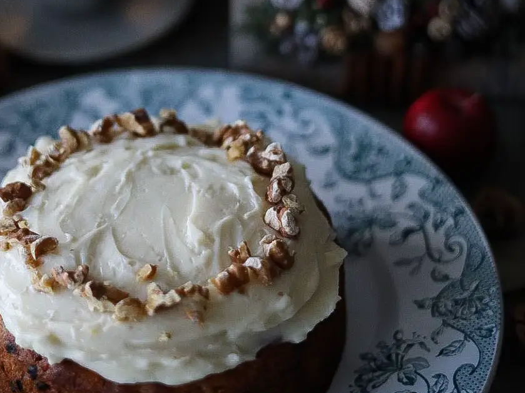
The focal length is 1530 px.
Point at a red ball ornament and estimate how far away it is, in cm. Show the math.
Pixel: (453, 129)
Endpoints: (415, 100), (490, 157)
Apparent span = sqrt((490 - 415)^2 + (157 - 100)^2) = 94 px
Physical span ≈ 5.2 cm
Depth = focal length * physical span / apparent span = 1530 * 5.2 / 94 = 84.6 cm
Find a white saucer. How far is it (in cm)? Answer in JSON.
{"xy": [100, 29], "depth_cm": 95.5}
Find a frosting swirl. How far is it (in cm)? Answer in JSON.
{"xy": [169, 236], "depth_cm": 70.8}
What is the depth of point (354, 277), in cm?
77.7
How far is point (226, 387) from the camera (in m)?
0.686
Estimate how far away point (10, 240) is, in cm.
71.0
